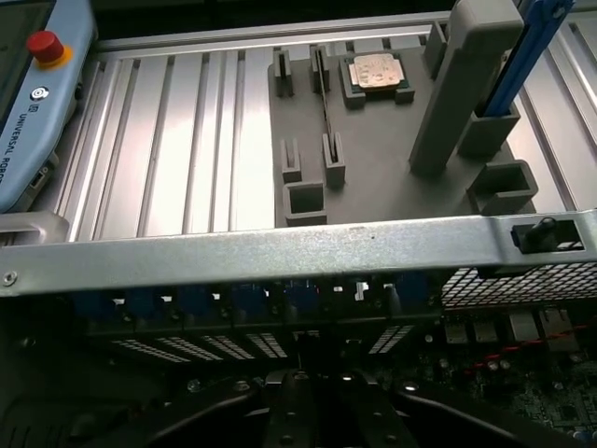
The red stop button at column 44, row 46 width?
approximately 2.7 centimetres
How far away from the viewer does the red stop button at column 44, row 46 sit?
approximately 32.3 centimetres
